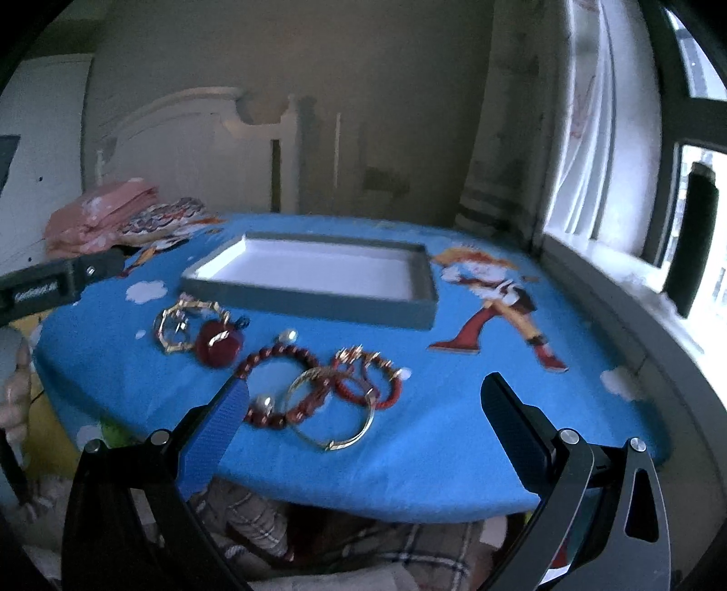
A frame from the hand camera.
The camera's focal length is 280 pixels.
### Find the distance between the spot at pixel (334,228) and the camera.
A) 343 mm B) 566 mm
B

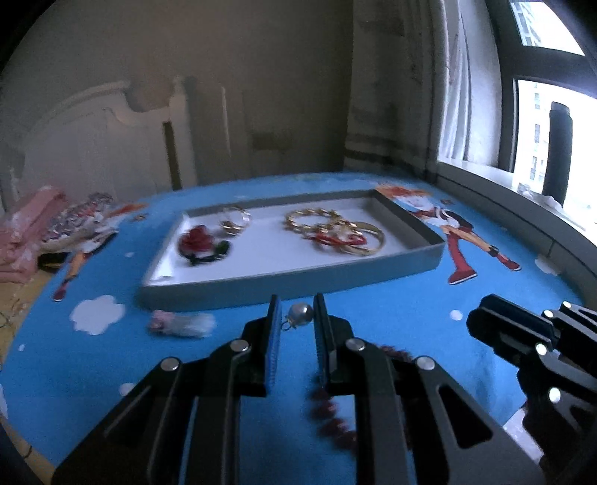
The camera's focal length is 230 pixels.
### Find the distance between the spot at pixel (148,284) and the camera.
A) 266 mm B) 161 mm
B

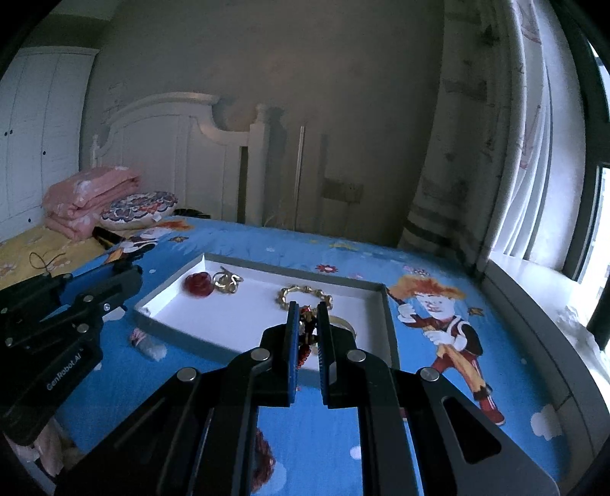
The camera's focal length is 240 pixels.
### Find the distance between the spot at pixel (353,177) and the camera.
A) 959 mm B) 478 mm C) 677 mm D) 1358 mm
A

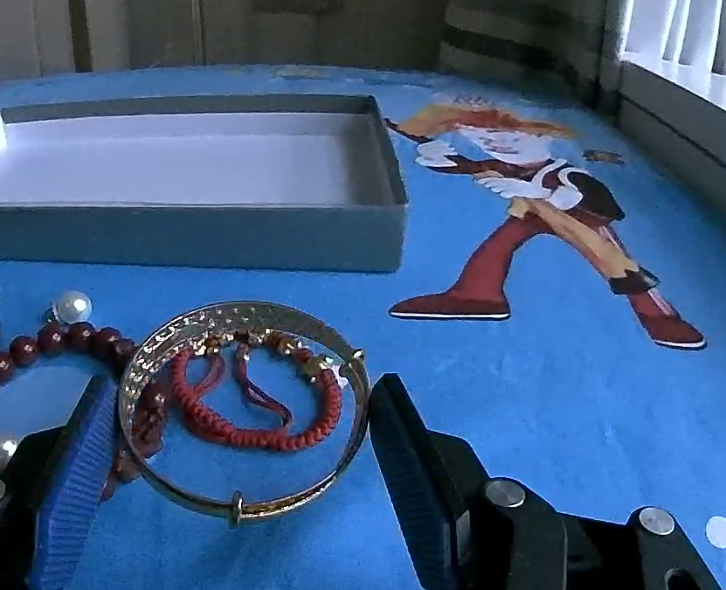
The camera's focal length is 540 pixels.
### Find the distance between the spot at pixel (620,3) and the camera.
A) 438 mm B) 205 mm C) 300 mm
A

